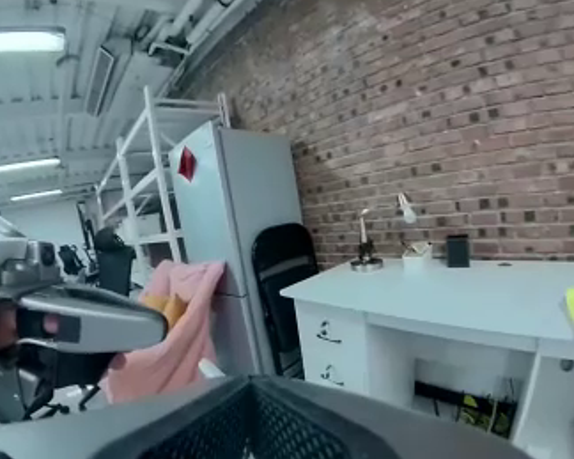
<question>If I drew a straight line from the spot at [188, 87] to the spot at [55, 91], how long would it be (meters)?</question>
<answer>1.67</answer>
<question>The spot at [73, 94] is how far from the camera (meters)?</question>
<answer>2.48</answer>
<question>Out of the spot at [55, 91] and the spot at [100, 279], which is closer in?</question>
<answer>spot at [100, 279]</answer>
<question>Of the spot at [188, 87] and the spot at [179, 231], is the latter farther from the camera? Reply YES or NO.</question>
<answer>NO</answer>
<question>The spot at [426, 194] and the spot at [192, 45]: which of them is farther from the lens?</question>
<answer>spot at [192, 45]</answer>
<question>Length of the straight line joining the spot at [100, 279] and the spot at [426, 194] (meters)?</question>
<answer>2.16</answer>
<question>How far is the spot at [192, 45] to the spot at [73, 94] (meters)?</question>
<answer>1.91</answer>
